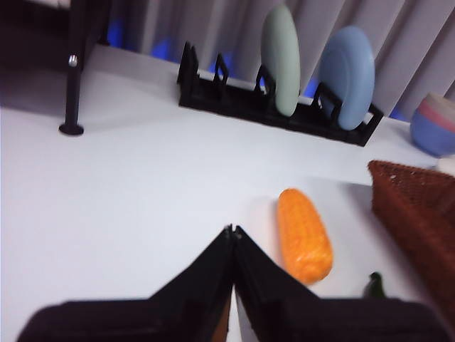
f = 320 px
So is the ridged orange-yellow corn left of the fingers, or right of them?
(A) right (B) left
(A)
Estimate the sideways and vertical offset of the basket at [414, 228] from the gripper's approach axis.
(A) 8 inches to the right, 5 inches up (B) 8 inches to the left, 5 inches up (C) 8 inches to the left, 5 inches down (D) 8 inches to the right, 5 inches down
(D)
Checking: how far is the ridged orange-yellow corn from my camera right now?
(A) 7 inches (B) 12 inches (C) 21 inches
(B)
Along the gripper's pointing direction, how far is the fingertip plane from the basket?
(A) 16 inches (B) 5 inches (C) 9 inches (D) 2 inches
(C)
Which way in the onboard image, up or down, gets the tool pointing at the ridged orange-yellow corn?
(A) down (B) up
(A)
